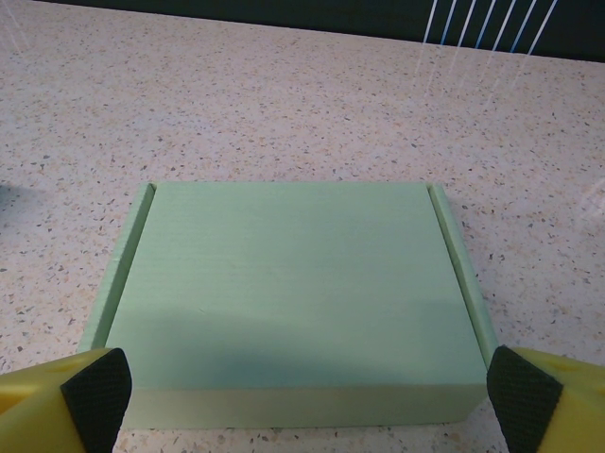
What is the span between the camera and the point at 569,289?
20.2 cm

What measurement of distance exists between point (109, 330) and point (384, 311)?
10.5 centimetres

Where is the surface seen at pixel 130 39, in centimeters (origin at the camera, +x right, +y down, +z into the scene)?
(-17.9, -19.8, 37.8)

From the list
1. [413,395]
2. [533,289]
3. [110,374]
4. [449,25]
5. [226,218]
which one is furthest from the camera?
[449,25]

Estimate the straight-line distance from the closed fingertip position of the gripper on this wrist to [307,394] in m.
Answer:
0.044

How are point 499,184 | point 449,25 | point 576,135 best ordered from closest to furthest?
point 499,184 → point 576,135 → point 449,25

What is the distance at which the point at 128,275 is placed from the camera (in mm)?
155

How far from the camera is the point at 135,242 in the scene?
0.166 metres

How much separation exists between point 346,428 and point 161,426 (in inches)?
3.02

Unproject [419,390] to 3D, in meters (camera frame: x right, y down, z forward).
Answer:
(0.041, 0.057, 0.131)

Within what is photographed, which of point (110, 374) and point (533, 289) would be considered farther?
point (533, 289)

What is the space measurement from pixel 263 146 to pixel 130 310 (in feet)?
0.539

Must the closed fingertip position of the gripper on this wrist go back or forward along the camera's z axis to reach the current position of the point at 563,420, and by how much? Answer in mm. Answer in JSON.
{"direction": "back", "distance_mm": 25}

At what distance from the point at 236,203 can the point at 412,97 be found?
0.217m

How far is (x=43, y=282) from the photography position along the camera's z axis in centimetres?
19.5

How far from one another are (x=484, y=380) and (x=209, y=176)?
0.198 metres

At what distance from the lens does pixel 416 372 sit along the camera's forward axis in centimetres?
13.0

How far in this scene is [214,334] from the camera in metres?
0.137

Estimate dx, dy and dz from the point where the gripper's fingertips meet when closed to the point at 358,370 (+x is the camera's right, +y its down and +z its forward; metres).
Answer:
(0.018, 0.015, 0.037)

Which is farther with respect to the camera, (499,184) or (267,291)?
(499,184)

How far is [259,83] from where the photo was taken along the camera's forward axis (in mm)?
330

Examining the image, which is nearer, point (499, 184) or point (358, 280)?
point (358, 280)

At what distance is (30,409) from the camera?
0.063 meters

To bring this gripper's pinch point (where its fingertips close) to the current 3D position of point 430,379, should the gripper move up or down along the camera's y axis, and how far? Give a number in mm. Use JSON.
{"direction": "down", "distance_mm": 18}

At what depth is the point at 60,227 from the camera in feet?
0.718

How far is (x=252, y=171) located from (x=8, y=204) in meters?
0.155

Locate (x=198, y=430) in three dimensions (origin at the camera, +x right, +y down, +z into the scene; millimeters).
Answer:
(-44, 84, 153)
